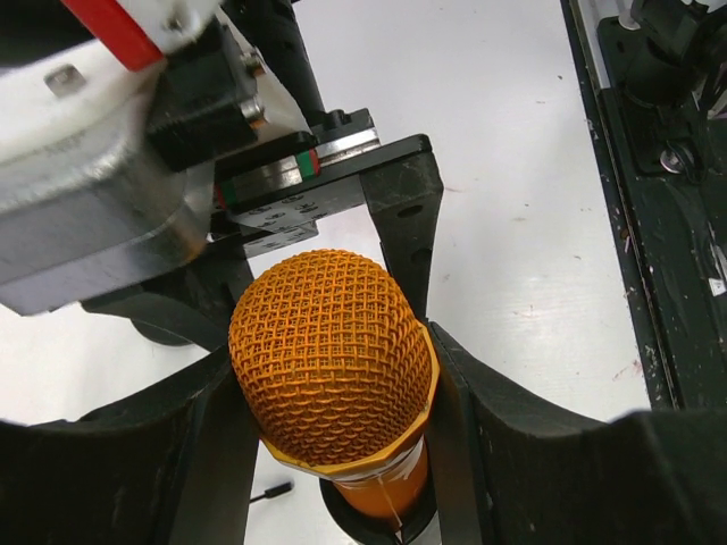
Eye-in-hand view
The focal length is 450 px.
Out of the microphone located at (329,362) and the black clip located at (364,516), closest to the camera is the microphone.
The physical width of the microphone located at (329,362) comes out to 2.2 in.
